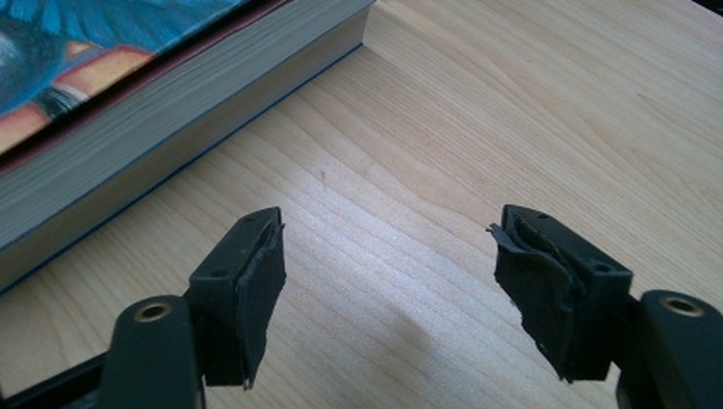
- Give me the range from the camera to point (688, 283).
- The range from the camera to point (688, 283) is 160 mm.
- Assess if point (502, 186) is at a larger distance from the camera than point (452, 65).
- Nope
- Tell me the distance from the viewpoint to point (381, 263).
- In this image, the depth of point (381, 263) is roughly 134 mm.
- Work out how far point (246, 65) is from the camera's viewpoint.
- The camera sees point (246, 65) at a depth of 113 mm.
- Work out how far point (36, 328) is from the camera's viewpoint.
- From where the picture was taken, point (36, 328) is about 102 mm away.
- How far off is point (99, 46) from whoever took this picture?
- Point (99, 46) sits 86 mm from the camera.
